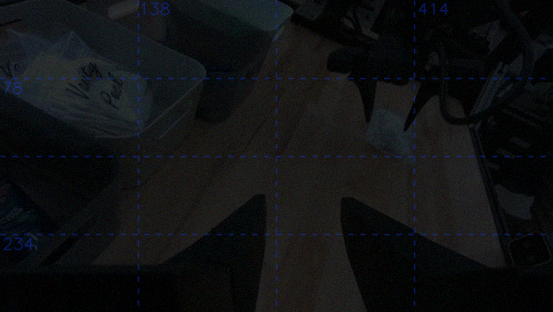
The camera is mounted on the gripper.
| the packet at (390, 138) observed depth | 17 inches |
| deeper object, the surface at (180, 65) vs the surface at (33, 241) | the surface at (180, 65) |
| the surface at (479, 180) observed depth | 18 inches |
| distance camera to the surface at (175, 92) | 13 inches |
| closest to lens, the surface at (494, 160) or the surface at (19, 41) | the surface at (19, 41) |
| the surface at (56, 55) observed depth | 10 inches |
